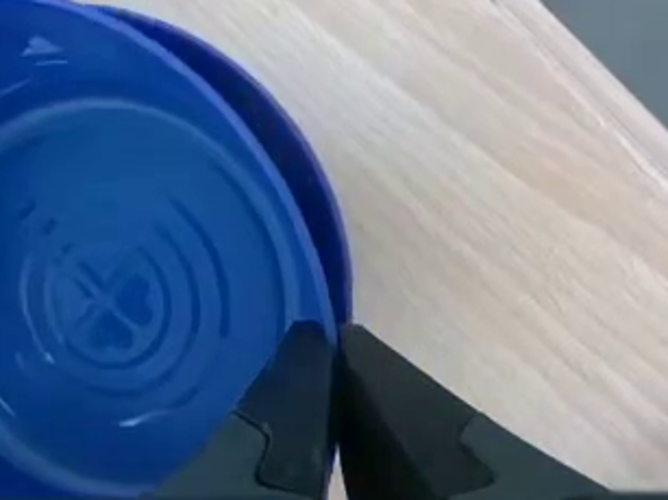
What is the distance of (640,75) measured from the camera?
1.009 m

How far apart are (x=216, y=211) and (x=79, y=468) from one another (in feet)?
0.212

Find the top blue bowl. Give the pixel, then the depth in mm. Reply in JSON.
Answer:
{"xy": [33, 301], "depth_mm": 149}

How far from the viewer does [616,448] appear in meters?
0.187

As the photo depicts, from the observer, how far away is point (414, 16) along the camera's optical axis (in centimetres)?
18.1

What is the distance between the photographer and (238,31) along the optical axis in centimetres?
18.4

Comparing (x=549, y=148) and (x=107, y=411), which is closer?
(x=107, y=411)

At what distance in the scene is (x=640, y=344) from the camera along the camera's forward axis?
185mm

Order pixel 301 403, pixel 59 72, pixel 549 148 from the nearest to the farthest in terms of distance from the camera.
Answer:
pixel 301 403 < pixel 59 72 < pixel 549 148

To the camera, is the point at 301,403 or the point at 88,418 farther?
the point at 88,418

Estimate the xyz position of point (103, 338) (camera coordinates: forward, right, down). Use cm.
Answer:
(14.9, -5.0, 1.9)

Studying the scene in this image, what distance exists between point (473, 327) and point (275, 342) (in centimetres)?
6.4

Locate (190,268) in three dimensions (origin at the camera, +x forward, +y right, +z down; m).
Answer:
(0.145, -0.030, 0.004)

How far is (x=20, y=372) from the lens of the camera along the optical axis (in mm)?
151

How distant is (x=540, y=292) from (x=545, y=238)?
14 millimetres

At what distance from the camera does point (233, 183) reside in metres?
0.141

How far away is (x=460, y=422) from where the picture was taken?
75 millimetres

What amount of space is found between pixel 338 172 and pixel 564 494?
13.3cm
